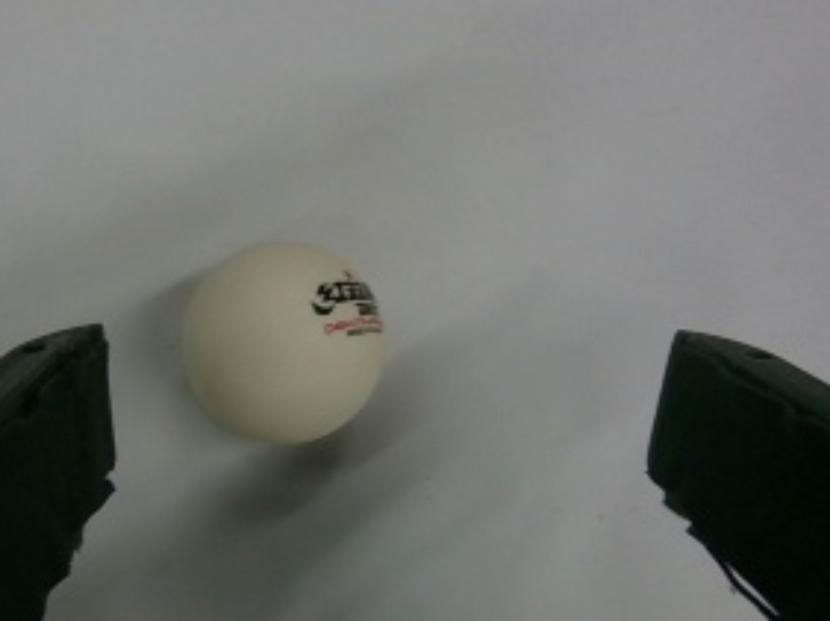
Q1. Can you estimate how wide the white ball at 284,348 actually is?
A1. It's about 0.037 m across.

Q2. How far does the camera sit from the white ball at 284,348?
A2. About 0.110 m.

